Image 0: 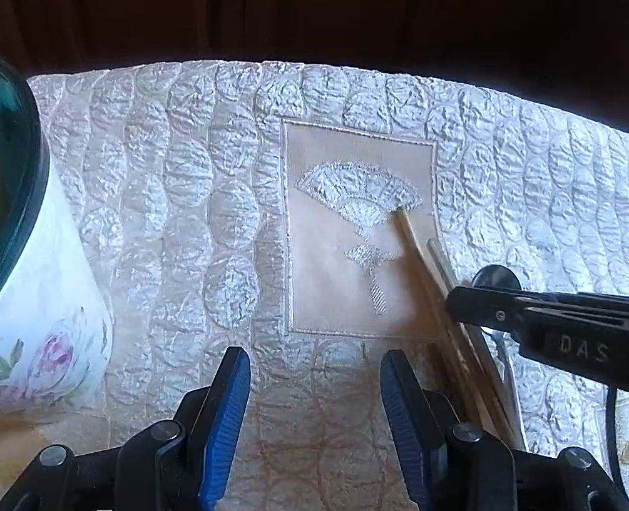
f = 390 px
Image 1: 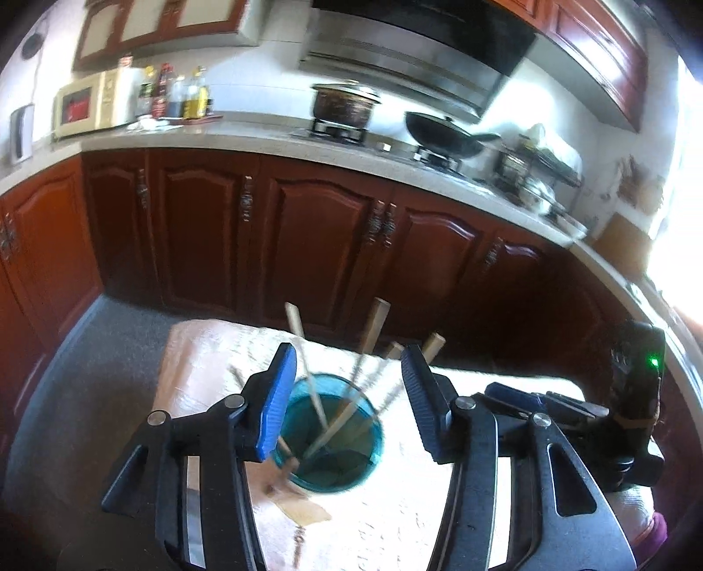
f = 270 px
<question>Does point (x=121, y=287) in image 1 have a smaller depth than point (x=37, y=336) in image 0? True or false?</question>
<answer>false</answer>
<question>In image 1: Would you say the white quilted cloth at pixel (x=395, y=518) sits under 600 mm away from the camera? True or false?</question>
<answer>true</answer>
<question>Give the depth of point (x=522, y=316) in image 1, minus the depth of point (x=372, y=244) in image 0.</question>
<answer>879 mm</answer>
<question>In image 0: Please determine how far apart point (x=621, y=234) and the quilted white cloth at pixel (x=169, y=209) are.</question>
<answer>381 mm</answer>
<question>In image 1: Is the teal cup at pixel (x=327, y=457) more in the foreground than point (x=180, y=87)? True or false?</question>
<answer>true</answer>
